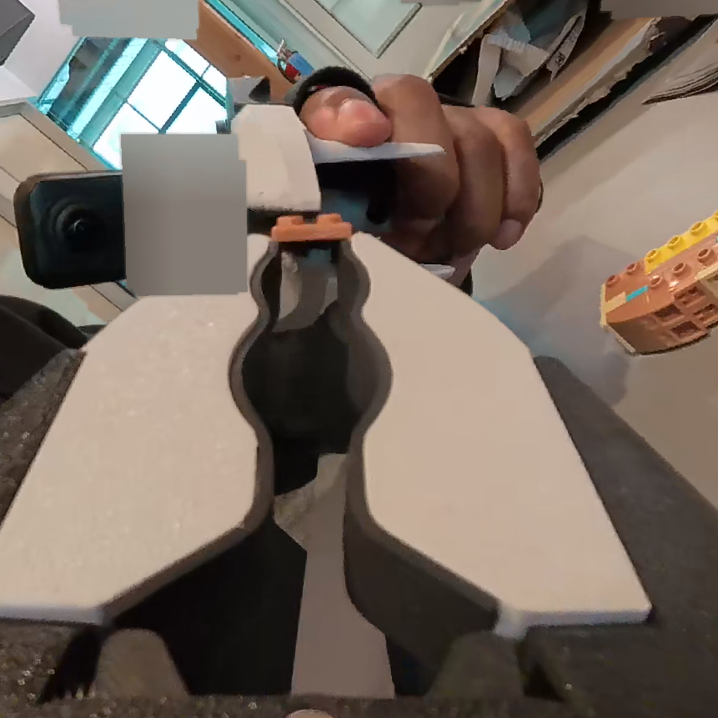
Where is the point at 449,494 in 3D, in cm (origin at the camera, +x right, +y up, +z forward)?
(1.0, -1.5, 7.8)

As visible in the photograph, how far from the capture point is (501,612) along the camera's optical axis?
0.067 meters

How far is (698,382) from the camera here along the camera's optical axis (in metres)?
0.209

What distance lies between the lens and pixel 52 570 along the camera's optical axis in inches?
2.61

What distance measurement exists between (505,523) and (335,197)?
15.8 cm

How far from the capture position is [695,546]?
7.5 cm

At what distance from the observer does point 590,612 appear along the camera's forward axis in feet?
0.224

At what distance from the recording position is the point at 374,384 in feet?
0.310

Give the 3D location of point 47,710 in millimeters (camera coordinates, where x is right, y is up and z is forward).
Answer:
(-24, -27, 53)

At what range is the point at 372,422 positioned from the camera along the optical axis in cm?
8.6

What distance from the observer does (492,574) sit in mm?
70

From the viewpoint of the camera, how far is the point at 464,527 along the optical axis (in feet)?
0.244

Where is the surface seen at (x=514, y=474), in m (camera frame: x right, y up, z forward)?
(0.018, -0.013, 0.080)
